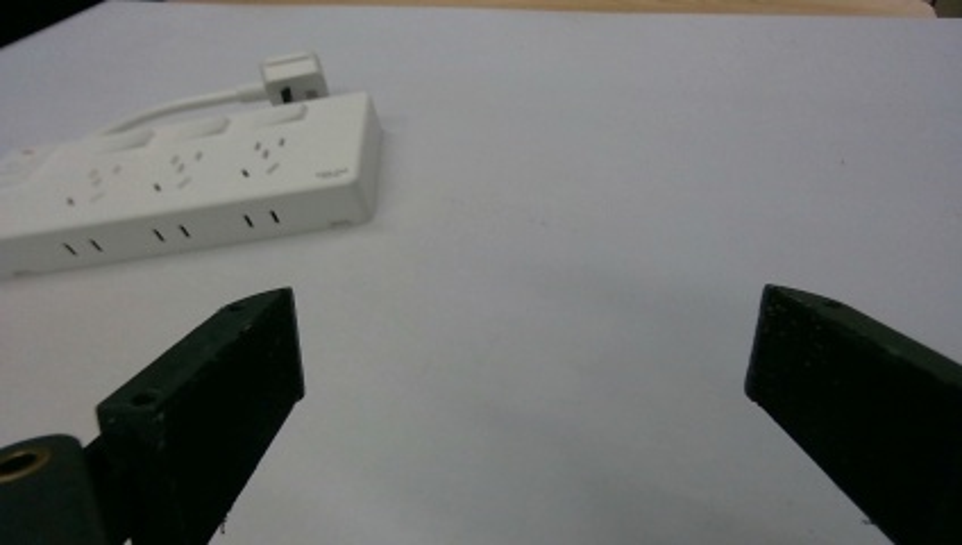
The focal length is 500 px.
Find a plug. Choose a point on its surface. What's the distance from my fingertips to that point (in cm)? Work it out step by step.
Where the fingertips would meet: at (519, 301), depth ≈ 11.2 cm
Plug: at (291, 73), depth ≈ 29.0 cm
Ahead = object depth - fingertip depth = 29.0 - 11.2 = 17.8 cm
Right of the fingertips ≈ -12.0 cm
Down from the fingertips ≈ -12.4 cm
Distance = sqrt(ahead^2 + right^2 + down^2) = sqrt(17.8^2 + (-12.0)^2 + (-12.4)^2) = 24.8 cm
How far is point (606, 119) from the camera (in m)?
0.268
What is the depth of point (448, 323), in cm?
18.7
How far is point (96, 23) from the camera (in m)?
0.527
